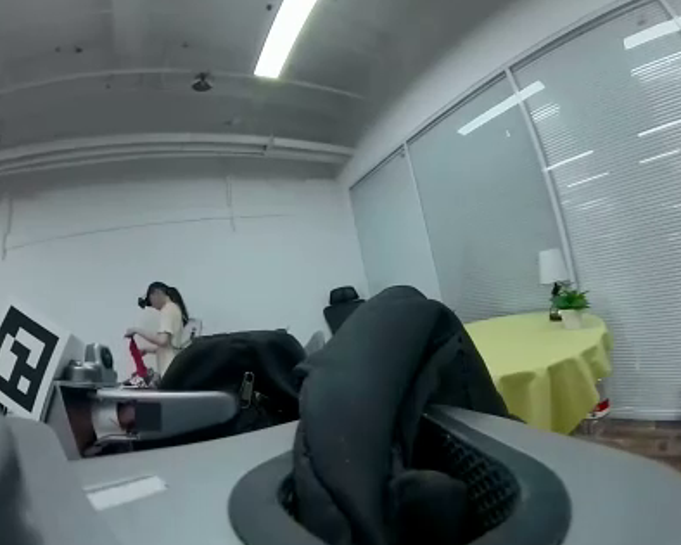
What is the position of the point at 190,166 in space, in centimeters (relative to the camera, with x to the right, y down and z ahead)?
(-170.6, -114.0, 274.5)

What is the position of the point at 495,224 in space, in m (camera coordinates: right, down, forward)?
(1.060, -0.343, 1.576)

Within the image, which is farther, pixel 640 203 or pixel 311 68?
pixel 311 68

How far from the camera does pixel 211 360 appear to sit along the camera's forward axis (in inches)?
8.76

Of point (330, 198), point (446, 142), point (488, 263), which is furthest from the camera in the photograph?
point (330, 198)

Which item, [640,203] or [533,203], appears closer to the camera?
[640,203]

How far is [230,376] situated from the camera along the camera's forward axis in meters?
0.225

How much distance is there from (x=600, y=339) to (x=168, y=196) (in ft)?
11.701

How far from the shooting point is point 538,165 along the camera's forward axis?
4.054 feet

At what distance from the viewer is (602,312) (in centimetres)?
99.5

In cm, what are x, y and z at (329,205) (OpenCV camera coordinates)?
(-15.7, -84.5, 327.7)

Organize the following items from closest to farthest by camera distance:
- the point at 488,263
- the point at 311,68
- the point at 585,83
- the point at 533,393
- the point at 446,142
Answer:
the point at 533,393
the point at 585,83
the point at 488,263
the point at 446,142
the point at 311,68

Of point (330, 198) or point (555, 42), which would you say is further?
point (330, 198)

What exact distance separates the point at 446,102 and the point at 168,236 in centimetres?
288.4

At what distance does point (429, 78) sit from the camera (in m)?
1.870

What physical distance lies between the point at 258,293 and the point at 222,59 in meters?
2.403

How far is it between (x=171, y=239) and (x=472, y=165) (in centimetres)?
286.6

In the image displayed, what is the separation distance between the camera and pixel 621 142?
78.0cm

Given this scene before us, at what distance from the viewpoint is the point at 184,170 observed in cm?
270.7

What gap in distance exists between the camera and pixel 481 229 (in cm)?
168.4

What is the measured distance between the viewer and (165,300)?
2024 mm

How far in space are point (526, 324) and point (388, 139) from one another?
2165mm

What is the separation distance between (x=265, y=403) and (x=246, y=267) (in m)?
2.740
